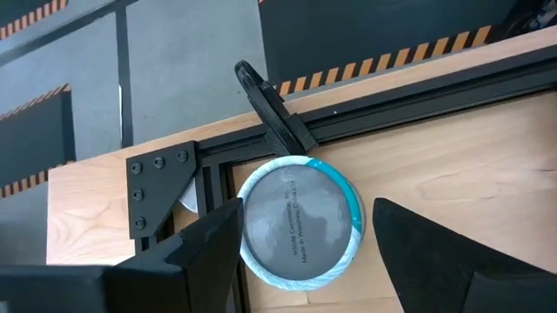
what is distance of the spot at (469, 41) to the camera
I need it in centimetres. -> 100.1
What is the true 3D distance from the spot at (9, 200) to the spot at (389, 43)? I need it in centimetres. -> 233.7
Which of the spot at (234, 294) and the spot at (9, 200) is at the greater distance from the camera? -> spot at (9, 200)
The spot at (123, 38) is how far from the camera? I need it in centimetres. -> 163.4
